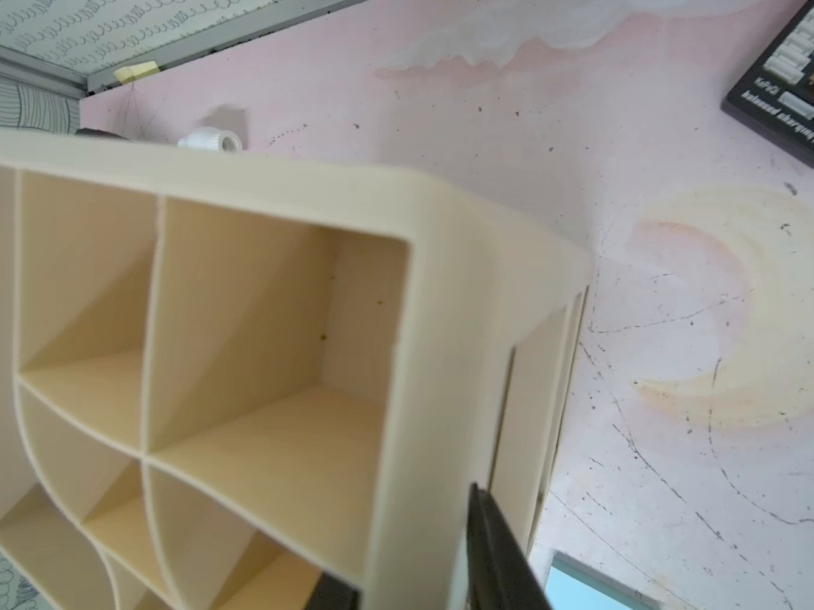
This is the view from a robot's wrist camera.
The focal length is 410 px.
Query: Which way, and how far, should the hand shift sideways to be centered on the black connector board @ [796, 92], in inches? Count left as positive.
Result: -8.6
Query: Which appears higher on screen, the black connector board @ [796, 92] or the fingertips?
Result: The black connector board @ [796, 92]
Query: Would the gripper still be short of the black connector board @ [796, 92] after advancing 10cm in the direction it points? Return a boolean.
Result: True
